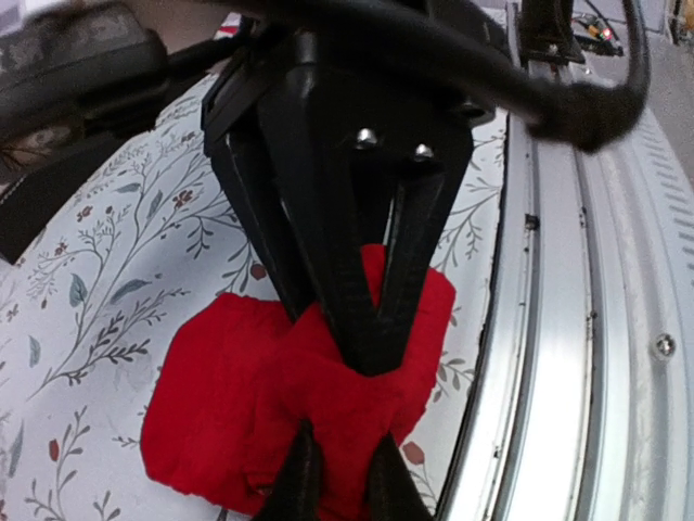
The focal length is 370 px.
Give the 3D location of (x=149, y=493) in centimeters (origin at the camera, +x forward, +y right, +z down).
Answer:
(10.4, -7.2, 8.8)

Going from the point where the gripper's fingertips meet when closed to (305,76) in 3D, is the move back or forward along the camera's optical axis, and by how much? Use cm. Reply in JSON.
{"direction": "back", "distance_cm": 2.0}

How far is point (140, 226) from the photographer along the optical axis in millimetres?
207

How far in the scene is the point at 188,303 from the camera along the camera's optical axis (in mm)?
161

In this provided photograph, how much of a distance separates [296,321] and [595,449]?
11.1 centimetres

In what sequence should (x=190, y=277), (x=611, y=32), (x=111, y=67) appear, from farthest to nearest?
(x=611, y=32) > (x=190, y=277) > (x=111, y=67)

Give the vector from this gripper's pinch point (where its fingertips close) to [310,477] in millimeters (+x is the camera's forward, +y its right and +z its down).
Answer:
(-26, -7, -5)

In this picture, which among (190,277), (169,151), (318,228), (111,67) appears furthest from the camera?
(169,151)

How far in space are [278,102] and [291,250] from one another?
0.150 feet

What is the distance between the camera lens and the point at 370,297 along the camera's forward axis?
0.310 ft

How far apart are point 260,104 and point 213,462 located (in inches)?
4.16

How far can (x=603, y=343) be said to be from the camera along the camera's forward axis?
4.60 inches

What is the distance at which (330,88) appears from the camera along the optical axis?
7.6 cm

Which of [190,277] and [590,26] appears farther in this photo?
[590,26]

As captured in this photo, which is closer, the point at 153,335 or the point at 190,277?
the point at 153,335

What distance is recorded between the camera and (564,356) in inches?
4.64

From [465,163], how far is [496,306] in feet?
0.199

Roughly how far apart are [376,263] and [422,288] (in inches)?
0.61

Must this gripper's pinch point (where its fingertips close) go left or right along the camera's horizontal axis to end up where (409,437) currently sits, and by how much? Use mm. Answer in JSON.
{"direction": "right", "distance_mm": 21}

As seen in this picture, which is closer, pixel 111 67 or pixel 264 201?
pixel 111 67

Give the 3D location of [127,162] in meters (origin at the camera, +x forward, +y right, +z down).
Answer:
(0.271, -0.183, -0.079)

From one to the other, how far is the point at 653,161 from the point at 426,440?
8.85 inches

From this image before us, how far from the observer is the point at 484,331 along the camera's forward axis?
5.25 inches

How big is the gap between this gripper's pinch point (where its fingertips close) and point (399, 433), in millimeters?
16

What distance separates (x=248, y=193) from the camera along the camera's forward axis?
10.6 cm

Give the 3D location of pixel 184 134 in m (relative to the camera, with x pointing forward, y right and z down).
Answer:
(0.282, -0.134, -0.102)

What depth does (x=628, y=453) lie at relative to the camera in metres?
0.087
